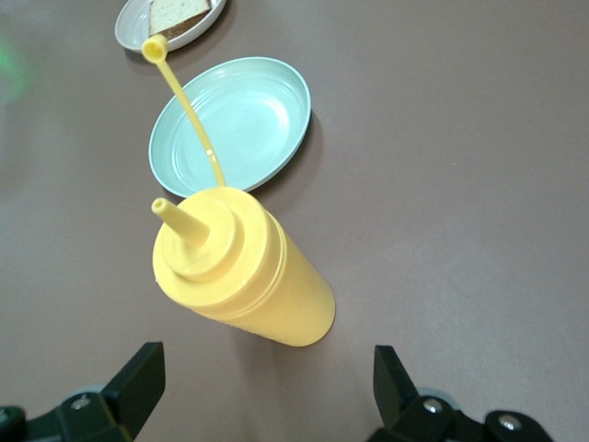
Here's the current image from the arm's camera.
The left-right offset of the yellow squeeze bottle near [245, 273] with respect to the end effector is 1.2 cm left.
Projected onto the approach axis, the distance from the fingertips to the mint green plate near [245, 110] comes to 28.5 cm.
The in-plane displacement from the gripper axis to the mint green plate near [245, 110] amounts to 4.8 cm left and 16.2 cm up.
